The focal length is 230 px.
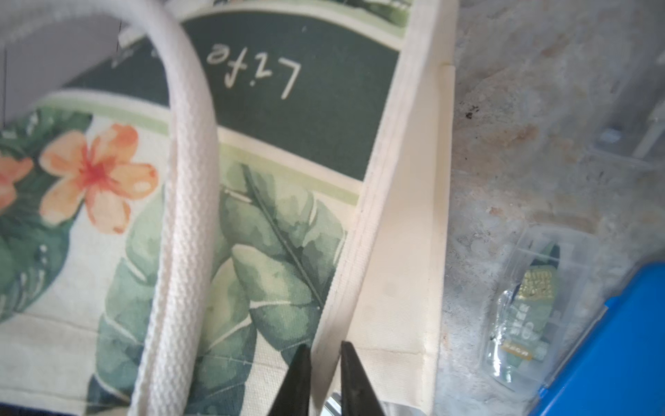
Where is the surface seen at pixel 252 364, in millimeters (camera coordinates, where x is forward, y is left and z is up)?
(103, 32, -61)

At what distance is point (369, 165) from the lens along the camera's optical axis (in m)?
0.086

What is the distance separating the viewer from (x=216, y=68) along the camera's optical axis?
92mm

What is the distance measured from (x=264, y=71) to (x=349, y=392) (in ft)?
0.353

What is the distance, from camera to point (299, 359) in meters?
0.081

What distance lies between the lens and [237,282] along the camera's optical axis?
0.100 m

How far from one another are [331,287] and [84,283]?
0.092 metres

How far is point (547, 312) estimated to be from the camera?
194 millimetres

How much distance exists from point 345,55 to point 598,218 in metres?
0.227

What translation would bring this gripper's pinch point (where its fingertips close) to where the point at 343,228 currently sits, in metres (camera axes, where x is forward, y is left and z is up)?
(-0.001, -0.007, 0.046)

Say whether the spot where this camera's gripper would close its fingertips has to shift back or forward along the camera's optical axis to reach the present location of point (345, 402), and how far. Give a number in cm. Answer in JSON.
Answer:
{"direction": "back", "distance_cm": 2.8}

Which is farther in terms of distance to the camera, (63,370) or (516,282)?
(516,282)

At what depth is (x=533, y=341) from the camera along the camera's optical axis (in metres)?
0.200

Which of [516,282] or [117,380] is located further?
[516,282]

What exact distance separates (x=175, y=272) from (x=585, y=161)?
27.8 cm

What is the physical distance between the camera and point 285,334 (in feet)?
0.336

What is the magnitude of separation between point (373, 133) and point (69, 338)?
0.135 metres

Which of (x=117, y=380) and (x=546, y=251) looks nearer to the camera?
(x=117, y=380)

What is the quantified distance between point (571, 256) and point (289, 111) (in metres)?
0.242

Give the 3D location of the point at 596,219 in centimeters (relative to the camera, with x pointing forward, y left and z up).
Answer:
(17.8, -20.9, -0.1)

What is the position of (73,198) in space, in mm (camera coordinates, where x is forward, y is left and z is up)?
(86, 93, 7)

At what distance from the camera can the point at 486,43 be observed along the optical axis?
0.206 meters

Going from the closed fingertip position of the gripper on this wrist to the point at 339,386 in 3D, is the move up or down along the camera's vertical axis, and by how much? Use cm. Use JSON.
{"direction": "down", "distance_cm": 3.2}

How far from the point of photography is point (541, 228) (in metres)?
0.194

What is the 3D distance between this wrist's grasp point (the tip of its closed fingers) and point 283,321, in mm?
21
